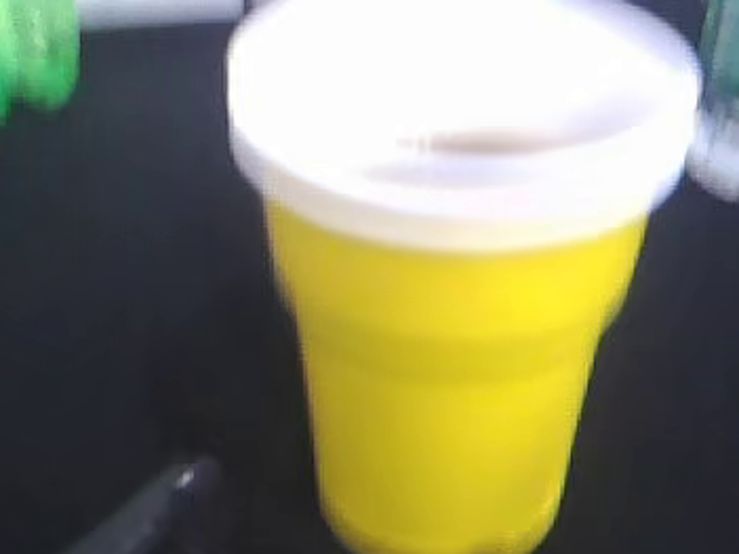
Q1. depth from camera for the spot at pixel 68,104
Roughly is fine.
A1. That's 32 cm.

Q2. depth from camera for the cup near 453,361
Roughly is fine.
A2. That's 14 cm.

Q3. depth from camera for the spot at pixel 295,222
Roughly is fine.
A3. That's 14 cm.

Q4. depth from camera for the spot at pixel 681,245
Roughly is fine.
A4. That's 25 cm.

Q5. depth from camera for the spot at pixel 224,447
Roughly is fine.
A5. That's 20 cm.

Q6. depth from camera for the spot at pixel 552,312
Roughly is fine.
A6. That's 14 cm.

